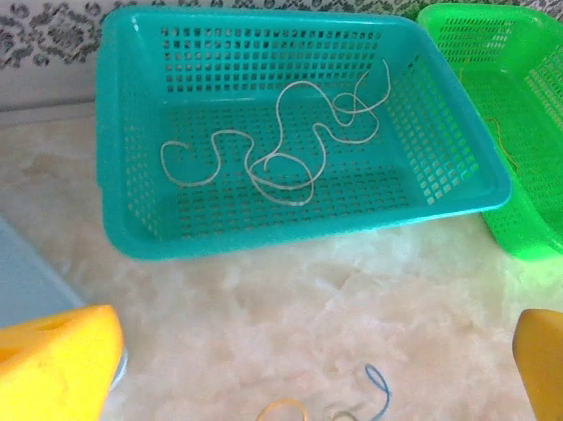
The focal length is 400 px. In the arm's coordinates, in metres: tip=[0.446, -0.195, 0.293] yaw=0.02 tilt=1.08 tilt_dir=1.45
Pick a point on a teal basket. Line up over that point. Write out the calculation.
Teal basket: pixel (120, 121)
Going straight down, the gripper lands at: (226, 414)
Gap right in the image ≈ -0.118 m
Gap up in the image ≈ 0.193 m
Image right, in the arm's axes = (cos(yaw), sin(yaw)) = (cos(0.02), sin(0.02)) = (1.000, 0.020)
Image up, in the arm's axes = (-sin(yaw), cos(yaw)) = (-0.020, 1.000)
Move = gap right × image right + gap up × image up = -0.118 × (1.000, 0.020) + 0.193 × (-0.020, 1.000) = (-0.122, 0.191) m
Goal = tip + move = (0.446, -0.195) + (-0.122, 0.191) = (0.324, -0.004) m
Length of the move = √((-0.122)² + 0.191²) = 0.227 m
Lined up already (within 0.02 m)? 0.227 ≥ 0.02, so no
